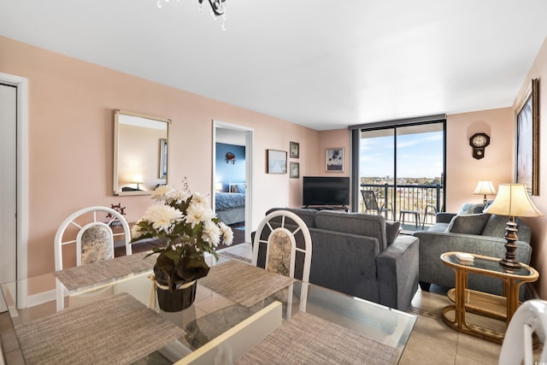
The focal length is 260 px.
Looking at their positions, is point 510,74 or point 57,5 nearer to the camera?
point 57,5

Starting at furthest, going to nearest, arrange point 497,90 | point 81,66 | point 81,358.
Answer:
point 497,90 > point 81,66 > point 81,358

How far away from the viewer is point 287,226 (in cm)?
258

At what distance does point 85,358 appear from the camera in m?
0.80

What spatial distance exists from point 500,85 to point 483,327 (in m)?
2.99

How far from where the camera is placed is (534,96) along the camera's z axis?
255 centimetres

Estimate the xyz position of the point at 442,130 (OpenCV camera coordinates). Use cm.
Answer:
(327, -101, 504)

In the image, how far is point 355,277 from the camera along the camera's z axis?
2.22m

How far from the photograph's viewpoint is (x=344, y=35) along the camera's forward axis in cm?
219

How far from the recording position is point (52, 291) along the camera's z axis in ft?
4.21

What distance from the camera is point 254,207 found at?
4680 mm

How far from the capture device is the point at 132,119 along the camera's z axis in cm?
306

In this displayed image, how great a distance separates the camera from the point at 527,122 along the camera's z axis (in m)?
2.95

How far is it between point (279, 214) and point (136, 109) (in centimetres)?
239

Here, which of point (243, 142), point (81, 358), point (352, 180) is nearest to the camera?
point (81, 358)

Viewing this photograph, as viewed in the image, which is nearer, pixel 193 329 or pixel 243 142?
pixel 193 329

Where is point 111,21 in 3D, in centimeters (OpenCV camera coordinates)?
(-126, -125, 203)

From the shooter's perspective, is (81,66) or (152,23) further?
(81,66)

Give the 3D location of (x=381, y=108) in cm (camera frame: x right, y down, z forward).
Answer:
(184, -127, 443)

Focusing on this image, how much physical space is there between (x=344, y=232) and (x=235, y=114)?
2.86 m

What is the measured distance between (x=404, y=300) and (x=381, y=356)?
1591 mm

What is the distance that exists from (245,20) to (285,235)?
5.42ft

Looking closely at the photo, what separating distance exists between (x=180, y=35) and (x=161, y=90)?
131cm
